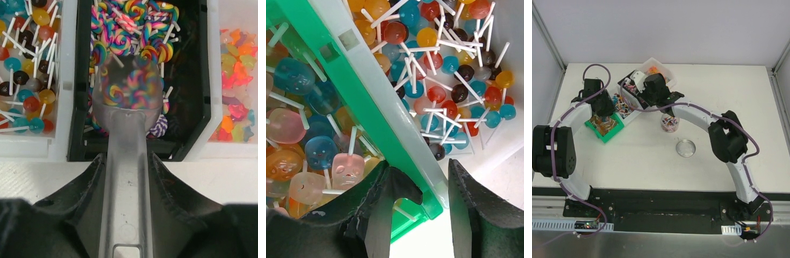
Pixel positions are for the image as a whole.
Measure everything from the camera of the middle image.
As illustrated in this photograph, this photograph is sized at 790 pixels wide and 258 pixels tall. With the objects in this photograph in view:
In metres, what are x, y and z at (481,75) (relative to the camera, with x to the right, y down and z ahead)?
(0.069, -0.042, 0.196)

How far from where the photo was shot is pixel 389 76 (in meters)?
0.182

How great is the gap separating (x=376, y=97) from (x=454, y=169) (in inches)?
1.94

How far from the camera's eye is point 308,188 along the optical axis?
168 mm

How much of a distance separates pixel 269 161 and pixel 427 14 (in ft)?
0.441

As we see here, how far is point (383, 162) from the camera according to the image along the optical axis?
135 millimetres

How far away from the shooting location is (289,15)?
0.326 feet

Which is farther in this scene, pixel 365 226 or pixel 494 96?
pixel 494 96

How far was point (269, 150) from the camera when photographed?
15.9 centimetres

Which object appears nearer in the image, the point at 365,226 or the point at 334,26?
the point at 365,226

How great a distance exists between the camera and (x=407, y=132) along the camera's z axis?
4.87 inches

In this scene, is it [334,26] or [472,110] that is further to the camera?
[472,110]

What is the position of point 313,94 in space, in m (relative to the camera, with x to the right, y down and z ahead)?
(-0.045, -0.019, 0.150)

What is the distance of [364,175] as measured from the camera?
178 millimetres

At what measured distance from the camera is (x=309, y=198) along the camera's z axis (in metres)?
0.169

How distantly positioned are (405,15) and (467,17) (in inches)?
1.78

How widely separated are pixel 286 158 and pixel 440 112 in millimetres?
110
